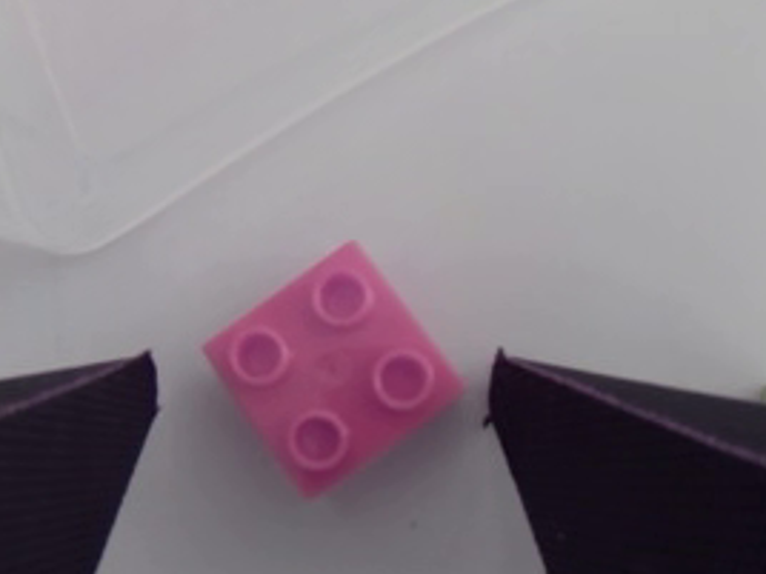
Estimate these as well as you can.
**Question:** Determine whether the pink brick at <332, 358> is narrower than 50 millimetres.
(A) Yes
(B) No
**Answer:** (A)

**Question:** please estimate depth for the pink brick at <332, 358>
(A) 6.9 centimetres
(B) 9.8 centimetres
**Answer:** (B)

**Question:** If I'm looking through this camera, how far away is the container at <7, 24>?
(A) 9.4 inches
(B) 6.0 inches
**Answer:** (B)

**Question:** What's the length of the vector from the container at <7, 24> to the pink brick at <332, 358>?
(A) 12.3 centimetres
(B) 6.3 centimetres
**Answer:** (A)

